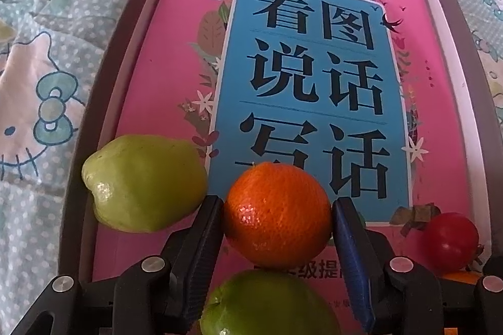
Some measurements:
<question>I need the width of the orange at (x=277, y=208). I need it in centimeters. Tell me briefly.</question>
<answer>3.8 cm or so.</answer>
<question>Which one is closer to the lens, the orange at (x=277, y=208) or the red tomato at (x=449, y=240), in this image? Tell me briefly.</question>
<answer>The orange is nearer.</answer>
